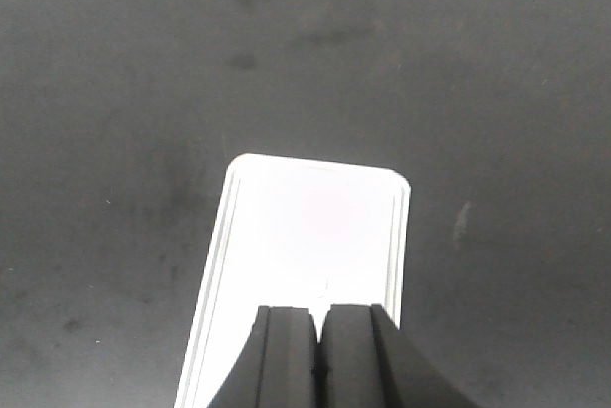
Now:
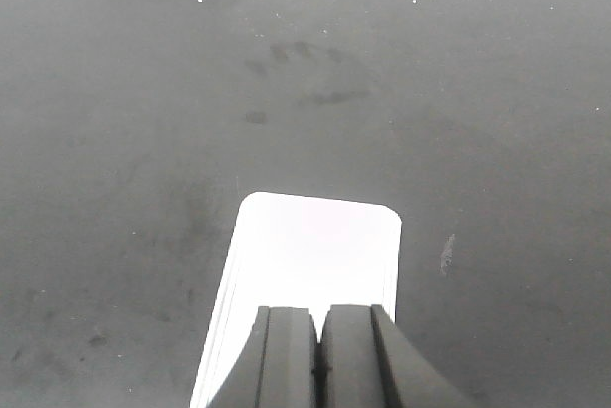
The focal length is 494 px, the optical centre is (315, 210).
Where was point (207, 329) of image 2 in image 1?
[193, 312]
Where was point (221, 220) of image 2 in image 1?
[206, 186]
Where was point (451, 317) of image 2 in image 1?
[464, 297]
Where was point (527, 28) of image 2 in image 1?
out of view
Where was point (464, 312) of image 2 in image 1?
[478, 291]
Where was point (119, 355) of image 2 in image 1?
[97, 341]
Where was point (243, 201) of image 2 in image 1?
[230, 164]
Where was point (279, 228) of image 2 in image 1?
[271, 196]
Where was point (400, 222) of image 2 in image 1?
[408, 189]
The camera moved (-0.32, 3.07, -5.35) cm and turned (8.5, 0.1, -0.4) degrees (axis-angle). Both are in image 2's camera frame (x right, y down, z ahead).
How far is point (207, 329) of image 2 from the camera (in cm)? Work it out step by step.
In image 1: (193, 312)
Lens distortion: small
With the camera's turn undone = (193, 312) rotated by (-8.5, -0.1, 0.4) degrees = (186, 391)
Disparity in y = 391 - 329 = 62 px
Pixels from centre = 391 - 210 = 181 px
Depth = (focal length × move down - pixels from centre × move ahead) / disparity = (494 × 3.07 - 181 × (-5.35)) / 62 = (1516.58 - (-968.35)) / 62 = 2484.93 / 62 = 40.1 cm
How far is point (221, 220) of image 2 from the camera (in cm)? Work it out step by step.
In image 1: (206, 186)
Lens distortion: small
With the camera's turn undone = (206, 186) rotated by (-8.5, -0.1, 0.4) degrees = (205, 259)
Disparity in y = 259 - 220 = 39 px
Pixels from centre = 259 - 210 = 49 px
Depth = (focal length × move down - pixels from centre × move ahead) / disparity = (494 × 3.07 - 49 × (-5.35)) / 39 = (1516.58 - (-262.15)) / 39 = 1778.73 / 39 = 45.6 cm
